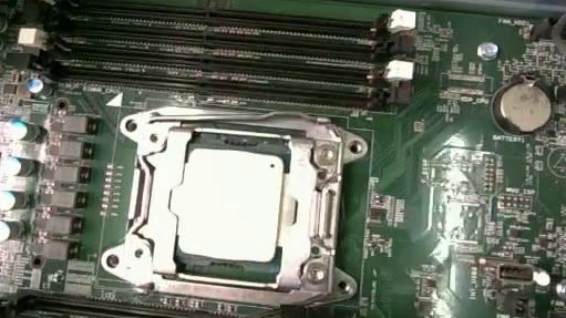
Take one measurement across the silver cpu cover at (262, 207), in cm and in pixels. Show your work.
True span ≈ 8.2 cm
Endpoints: (132, 197), (336, 213)
Apparent span = √((336 - 132)² + (213 - 197)²) = 205 px
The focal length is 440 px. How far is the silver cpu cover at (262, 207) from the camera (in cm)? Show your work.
Depth = focal length · true span / apparent span = 440 · 8.2 / 205 = 17.6 cm
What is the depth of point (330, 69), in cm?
18.4
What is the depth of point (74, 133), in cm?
18.3
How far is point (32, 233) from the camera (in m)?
0.18
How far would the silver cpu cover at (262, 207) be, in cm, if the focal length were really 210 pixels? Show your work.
Depth = focal length · true span / apparent span = 210 · 8.2 / 205 = 8.4 cm
